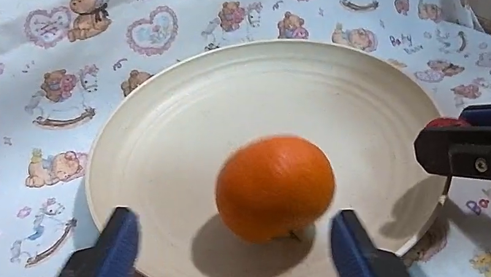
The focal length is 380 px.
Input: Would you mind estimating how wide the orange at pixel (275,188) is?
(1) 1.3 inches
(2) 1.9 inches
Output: 2
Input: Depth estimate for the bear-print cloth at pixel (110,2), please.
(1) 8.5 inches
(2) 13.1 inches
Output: 1
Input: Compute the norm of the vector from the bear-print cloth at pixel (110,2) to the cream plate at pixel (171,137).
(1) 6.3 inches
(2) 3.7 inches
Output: 2
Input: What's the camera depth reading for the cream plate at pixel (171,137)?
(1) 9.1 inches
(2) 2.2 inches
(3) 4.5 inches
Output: 1
